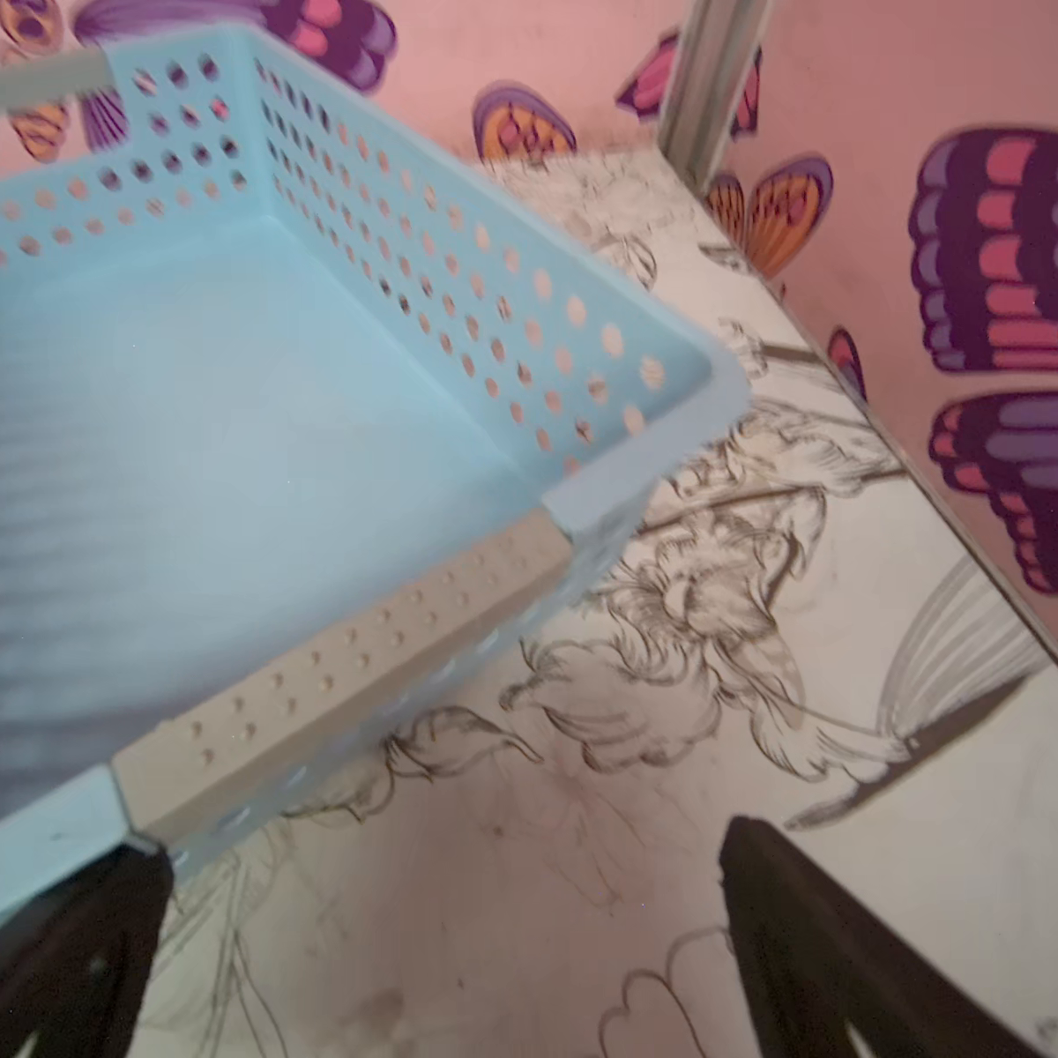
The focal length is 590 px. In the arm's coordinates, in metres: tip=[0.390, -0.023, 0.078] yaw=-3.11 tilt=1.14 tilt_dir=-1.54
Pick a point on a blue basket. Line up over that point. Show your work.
Blue basket: pixel (54, 438)
Where the gripper would land: (440, 923)
Error right in the image ~ -0.153 m
Error up in the image ~ 0.148 m
Image right, in the arm's axes = (cos(yaw), sin(yaw)) = (cos(-3.11), sin(-3.11)) = (-1.000, -0.032)
Image up, in the arm's axes = (-sin(yaw), cos(yaw)) = (0.032, -1.000)
Move = error right * image right + error up * image up = -0.153 * (-1.000, -0.032) + 0.148 * (0.032, -1.000) = (0.158, -0.143) m
Target = tip + move = (0.390, -0.023) + (0.158, -0.143) = (0.548, -0.166) m
Length of the move = sqrt(0.158**2 + (-0.143)**2) = 0.213 m
Lined up before the move (within 0.02 m)? 0.213 >= 0.02, so no
